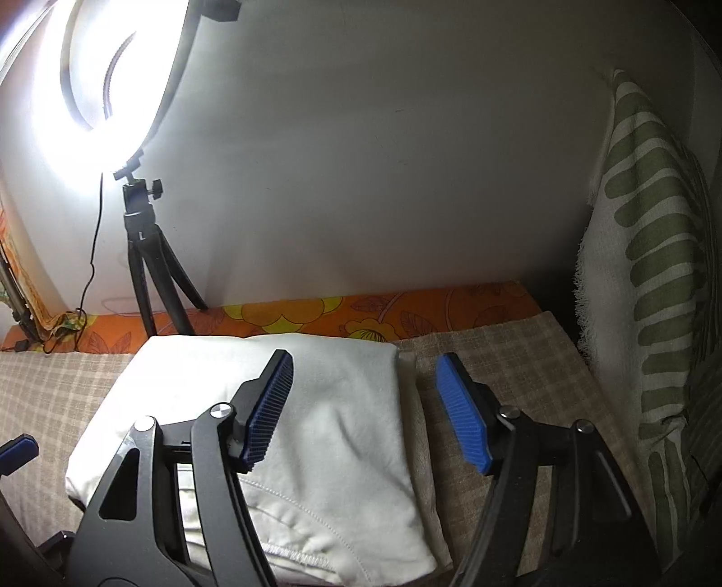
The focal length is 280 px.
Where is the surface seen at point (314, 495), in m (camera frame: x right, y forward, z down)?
(-0.028, 0.126, 0.118)

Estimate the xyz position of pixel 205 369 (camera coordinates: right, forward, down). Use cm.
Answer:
(-12.3, 18.7, 6.4)

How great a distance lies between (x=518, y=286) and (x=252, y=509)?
44.6 cm

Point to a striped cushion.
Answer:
(650, 253)

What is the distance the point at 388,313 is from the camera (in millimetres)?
351

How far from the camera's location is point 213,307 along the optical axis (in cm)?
35.0

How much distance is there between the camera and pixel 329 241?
13.04 inches

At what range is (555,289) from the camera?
0.446 meters

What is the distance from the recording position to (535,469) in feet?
0.162

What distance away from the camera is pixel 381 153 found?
279mm

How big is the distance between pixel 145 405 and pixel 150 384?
2.1cm

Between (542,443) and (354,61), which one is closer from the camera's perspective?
(542,443)

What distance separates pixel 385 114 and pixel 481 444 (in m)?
0.296

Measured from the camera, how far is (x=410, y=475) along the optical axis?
0.470 feet

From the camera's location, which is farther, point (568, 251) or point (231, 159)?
point (568, 251)

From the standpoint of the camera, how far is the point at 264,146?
0.251 meters

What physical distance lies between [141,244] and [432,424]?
30.3 cm
